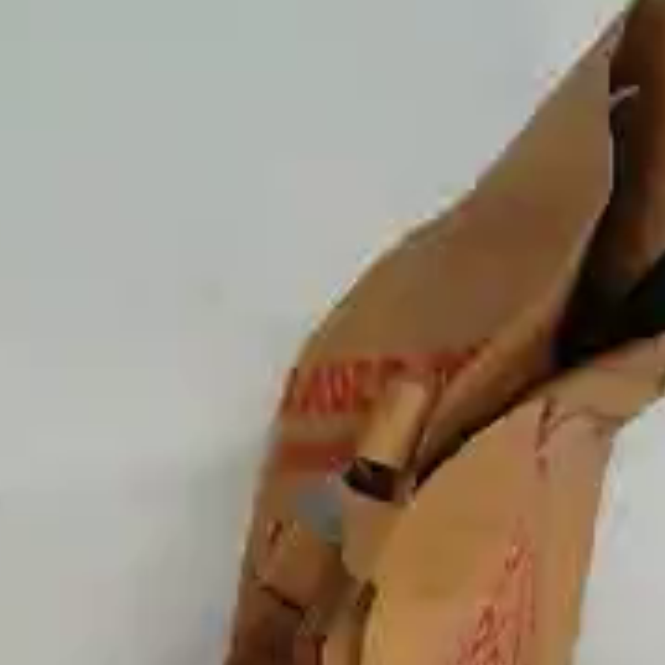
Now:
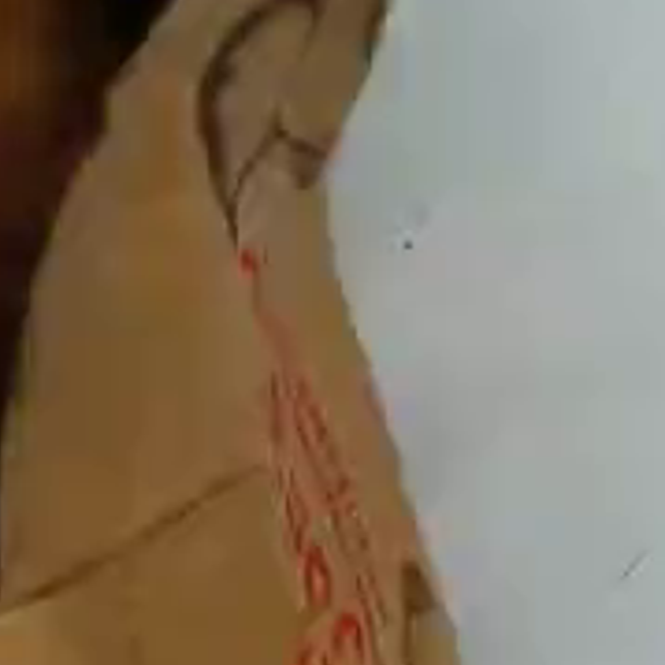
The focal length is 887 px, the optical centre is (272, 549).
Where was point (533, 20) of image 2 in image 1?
hidden
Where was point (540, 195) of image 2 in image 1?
hidden
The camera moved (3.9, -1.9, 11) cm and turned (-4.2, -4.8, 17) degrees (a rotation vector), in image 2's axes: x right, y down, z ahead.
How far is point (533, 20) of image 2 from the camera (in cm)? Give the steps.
Match in image 1: hidden, so can't triangulate
Depth by eye ≈ 38.7 cm
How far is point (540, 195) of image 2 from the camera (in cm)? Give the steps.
Match in image 1: hidden, so can't triangulate
Depth by eye ≈ 39.8 cm
